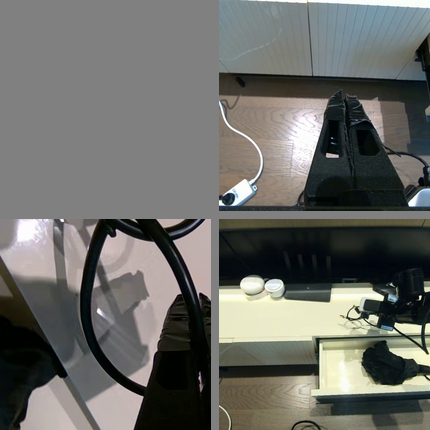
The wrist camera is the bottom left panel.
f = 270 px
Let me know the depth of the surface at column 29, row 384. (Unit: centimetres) Roughly 21.6 centimetres
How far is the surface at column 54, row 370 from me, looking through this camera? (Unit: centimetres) Roughly 22.7 centimetres
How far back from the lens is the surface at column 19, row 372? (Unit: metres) Roughly 0.208 metres
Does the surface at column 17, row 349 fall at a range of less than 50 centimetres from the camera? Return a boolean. True
